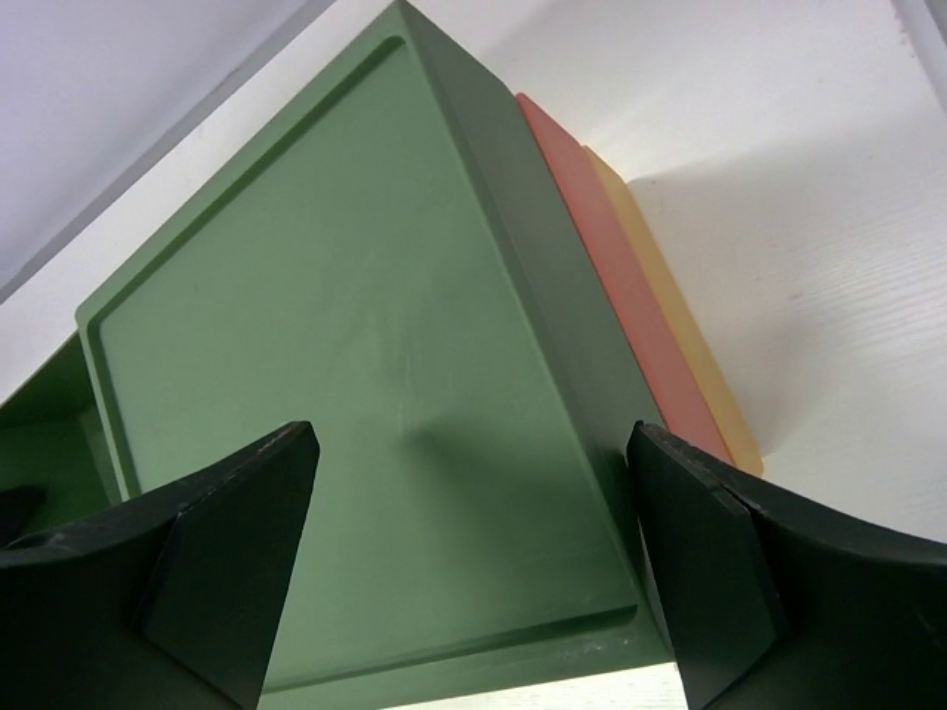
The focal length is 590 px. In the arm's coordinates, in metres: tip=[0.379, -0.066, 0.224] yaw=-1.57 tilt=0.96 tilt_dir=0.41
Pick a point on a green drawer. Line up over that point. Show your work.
Green drawer: at (379, 280)
Going straight down, the gripper lands at: (468, 434)
Gap right in the image ≈ -0.028 m
Gap up in the image ≈ 0.041 m
Image right, in the arm's axes = (cos(yaw), sin(yaw)) = (cos(-1.57), sin(-1.57)) = (0.001, -1.000)
Image up, in the arm's axes = (-sin(yaw), cos(yaw)) = (1.000, 0.001)
Move = gap right * image right + gap up * image up = -0.028 * (0.001, -1.000) + 0.041 * (1.000, 0.001) = (0.041, 0.028) m
Target = tip + move = (0.379, -0.066) + (0.041, 0.028) = (0.420, -0.038) m
Length of the move = sqrt(0.041^2 + 0.028^2) = 0.050 m
Lined up before the move (within 0.02 m)? 0.050 >= 0.02, so no
